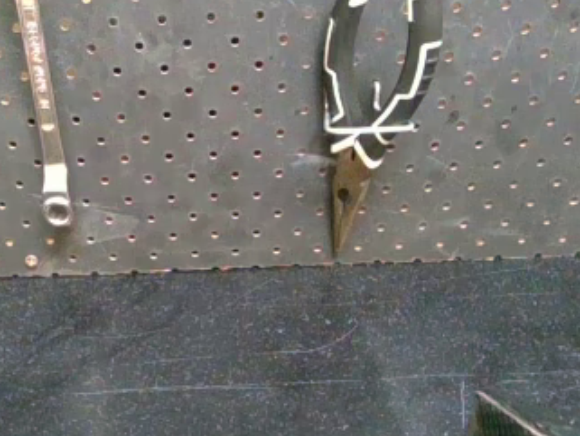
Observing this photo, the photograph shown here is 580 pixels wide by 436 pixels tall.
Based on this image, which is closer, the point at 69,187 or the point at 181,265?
the point at 69,187

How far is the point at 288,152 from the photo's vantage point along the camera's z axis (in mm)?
348

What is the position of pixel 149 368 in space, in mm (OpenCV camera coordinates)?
(-74, 79, 300)

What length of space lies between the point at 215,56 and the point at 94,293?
0.524 feet

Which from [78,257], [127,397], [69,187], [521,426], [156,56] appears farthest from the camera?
[78,257]

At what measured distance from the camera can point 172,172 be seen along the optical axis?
0.341 m

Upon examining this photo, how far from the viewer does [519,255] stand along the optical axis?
40.8 centimetres

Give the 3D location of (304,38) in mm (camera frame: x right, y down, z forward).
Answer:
(6, -95, 319)

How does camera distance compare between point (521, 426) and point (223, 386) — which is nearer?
point (521, 426)

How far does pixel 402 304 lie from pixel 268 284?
7.8cm

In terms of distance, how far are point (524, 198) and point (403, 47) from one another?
0.409ft

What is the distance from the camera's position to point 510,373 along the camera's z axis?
1.053ft

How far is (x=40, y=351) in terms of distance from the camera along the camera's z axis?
0.301m

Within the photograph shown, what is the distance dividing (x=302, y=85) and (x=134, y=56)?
9.4 centimetres

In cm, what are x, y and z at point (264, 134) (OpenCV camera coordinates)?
(-1.6, -4.8, 34.0)

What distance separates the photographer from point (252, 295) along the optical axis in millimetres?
358

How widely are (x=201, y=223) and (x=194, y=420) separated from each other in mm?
125

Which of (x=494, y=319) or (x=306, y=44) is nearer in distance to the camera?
(x=306, y=44)

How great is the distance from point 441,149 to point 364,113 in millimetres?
52

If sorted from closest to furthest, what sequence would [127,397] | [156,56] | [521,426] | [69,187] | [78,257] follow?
[521,426] < [127,397] < [156,56] < [69,187] < [78,257]

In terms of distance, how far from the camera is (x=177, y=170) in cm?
34.1

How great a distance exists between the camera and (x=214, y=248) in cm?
36.9

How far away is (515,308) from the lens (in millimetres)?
366
